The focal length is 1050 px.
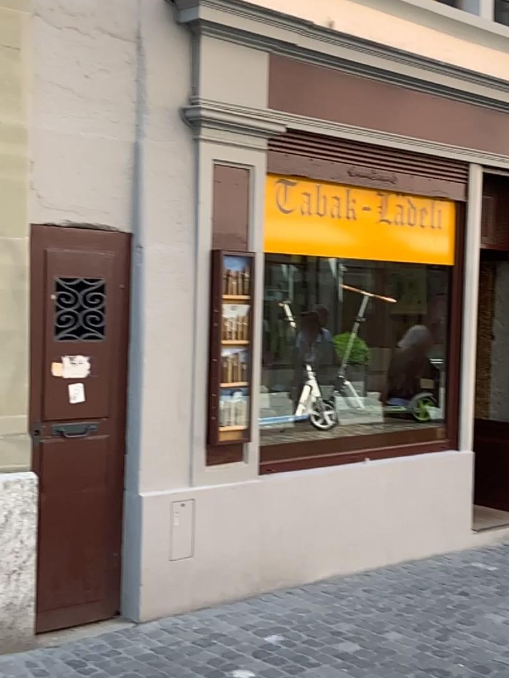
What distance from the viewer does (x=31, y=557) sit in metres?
4.77

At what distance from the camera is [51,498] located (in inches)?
194

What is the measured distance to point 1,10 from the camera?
467cm

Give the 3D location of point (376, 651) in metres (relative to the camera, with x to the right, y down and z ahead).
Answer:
(0.57, 1.45, 4.85)

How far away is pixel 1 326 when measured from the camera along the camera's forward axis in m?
4.73

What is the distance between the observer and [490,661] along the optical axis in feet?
15.7

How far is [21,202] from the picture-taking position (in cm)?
477

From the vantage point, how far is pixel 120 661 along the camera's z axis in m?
4.62

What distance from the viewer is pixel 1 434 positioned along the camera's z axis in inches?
186

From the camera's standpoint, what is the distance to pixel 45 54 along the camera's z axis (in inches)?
191
